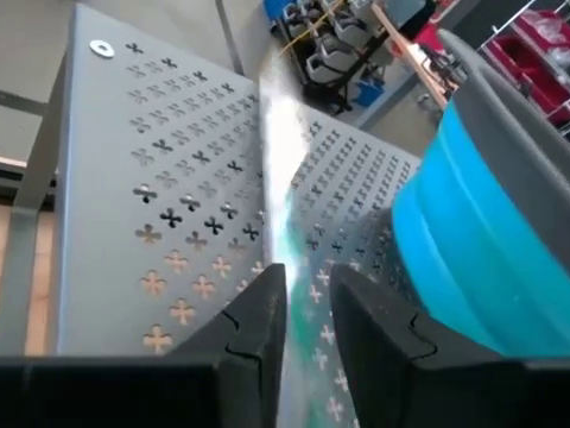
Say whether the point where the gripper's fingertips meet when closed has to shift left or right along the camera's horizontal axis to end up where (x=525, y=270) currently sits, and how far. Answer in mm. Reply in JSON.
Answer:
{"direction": "right", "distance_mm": 73}

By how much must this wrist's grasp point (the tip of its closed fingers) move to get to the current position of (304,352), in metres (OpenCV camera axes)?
(-0.001, 0.024, 0.013)

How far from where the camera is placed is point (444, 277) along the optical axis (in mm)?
162

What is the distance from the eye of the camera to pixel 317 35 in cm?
274.2

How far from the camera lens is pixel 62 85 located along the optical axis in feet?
0.560

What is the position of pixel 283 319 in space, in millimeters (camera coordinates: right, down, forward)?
(0, 24, 87)

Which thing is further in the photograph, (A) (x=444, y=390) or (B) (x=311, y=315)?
(B) (x=311, y=315)

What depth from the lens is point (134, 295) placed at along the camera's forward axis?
9.7 cm

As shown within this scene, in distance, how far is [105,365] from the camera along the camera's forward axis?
3.4 cm

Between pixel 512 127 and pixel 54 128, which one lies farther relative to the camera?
pixel 54 128

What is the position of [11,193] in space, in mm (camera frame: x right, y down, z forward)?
(-174, -13, 238)

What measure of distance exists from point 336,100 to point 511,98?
289.6 centimetres

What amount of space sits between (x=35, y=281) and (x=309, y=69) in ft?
9.117

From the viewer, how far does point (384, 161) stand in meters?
0.257

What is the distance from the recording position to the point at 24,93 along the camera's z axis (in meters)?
1.351

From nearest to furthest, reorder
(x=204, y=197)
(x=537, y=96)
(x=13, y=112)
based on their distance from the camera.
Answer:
(x=204, y=197) → (x=13, y=112) → (x=537, y=96)

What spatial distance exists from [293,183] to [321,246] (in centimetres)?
3.2

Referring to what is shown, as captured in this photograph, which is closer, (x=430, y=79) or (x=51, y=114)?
(x=51, y=114)

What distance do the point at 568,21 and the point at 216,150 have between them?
16.421 feet

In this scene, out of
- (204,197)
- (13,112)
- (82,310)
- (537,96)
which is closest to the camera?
(82,310)

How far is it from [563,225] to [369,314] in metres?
0.079

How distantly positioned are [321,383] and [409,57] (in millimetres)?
2132

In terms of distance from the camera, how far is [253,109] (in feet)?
0.620

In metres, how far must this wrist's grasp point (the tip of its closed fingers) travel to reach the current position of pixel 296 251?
0.038

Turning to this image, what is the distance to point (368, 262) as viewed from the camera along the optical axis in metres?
0.173

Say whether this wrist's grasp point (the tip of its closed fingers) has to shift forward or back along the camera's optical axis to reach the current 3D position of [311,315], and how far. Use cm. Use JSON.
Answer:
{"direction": "forward", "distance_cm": 2.5}

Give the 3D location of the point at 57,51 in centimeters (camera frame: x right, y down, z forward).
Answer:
(-94.6, -67.4, 156.6)
